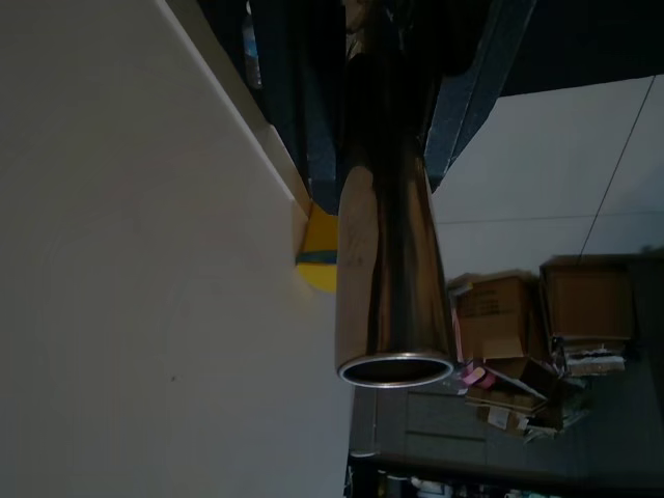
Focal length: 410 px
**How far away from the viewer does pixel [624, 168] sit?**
roughly 113.2 centimetres

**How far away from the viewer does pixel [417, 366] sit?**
roughly 7.4 centimetres

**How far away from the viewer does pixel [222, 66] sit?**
roughly 93.4 centimetres

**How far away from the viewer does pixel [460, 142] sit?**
roughly 7.5 centimetres

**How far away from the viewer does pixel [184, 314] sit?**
roughly 80.9 centimetres

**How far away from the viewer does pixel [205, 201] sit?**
roughly 87.8 centimetres

